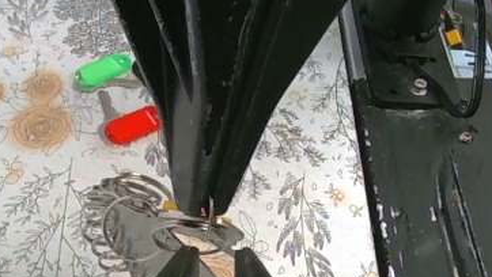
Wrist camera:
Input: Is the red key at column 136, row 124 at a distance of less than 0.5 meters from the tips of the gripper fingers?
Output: Yes.
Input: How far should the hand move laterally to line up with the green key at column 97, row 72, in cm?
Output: Left 9.6 centimeters.
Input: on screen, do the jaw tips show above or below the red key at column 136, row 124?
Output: Below.
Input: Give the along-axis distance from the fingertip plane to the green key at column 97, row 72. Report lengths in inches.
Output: 9.9 inches.
